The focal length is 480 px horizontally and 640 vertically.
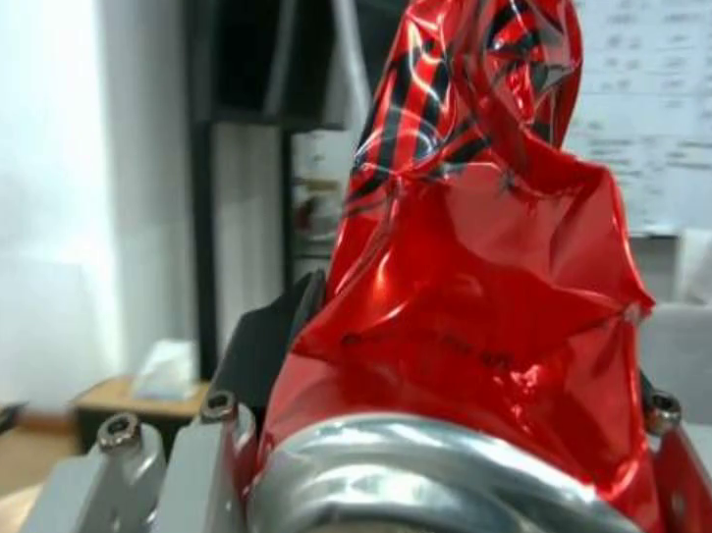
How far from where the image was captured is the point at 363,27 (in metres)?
1.179

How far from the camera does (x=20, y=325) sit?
2.680 feet

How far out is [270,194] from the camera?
4.408 feet

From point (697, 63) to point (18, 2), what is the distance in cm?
258.7

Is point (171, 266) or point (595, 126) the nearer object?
point (171, 266)

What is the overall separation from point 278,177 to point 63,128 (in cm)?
66.0

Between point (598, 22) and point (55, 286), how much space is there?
235.1cm

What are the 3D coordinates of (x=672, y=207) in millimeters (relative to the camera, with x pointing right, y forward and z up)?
(1574, 2298, 220)

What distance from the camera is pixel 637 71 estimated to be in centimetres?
222.7

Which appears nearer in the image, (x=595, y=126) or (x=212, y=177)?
(x=212, y=177)

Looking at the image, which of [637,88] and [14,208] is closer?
[14,208]

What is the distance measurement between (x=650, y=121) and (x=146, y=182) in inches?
90.96

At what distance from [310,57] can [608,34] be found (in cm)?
176.2

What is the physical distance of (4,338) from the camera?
0.866m

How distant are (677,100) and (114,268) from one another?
247.2 cm

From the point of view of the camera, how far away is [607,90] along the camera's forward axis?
2.265 meters

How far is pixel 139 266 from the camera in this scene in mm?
865

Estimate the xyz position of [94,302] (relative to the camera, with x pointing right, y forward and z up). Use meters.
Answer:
(-0.422, 0.783, -0.045)

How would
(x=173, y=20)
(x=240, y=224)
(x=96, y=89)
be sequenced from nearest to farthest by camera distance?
(x=96, y=89) < (x=173, y=20) < (x=240, y=224)

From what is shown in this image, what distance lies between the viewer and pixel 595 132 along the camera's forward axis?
2.306 m

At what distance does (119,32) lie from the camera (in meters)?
0.790

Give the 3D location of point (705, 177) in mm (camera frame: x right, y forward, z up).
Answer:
(1706, 2247, 328)

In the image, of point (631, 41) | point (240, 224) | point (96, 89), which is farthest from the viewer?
point (631, 41)
